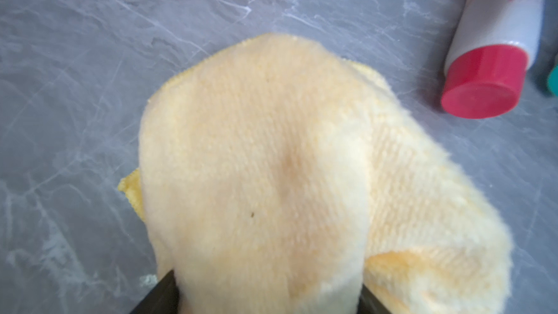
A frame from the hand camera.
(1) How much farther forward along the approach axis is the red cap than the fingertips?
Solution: 0.040 metres
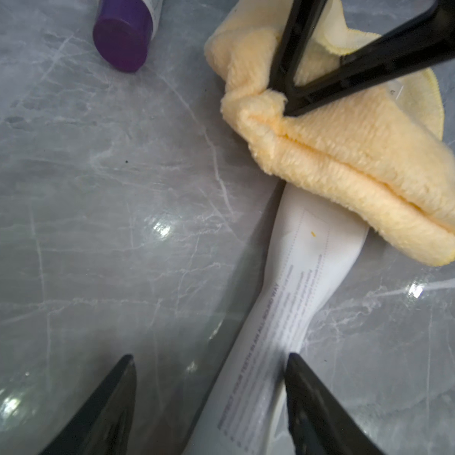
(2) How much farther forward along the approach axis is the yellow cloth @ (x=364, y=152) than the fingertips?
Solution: 0.043 metres
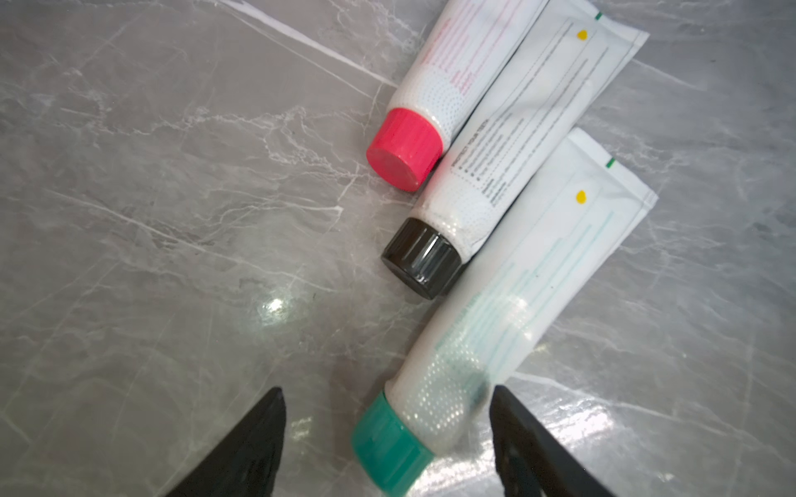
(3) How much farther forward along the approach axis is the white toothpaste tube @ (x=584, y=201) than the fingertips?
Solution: 0.051 metres
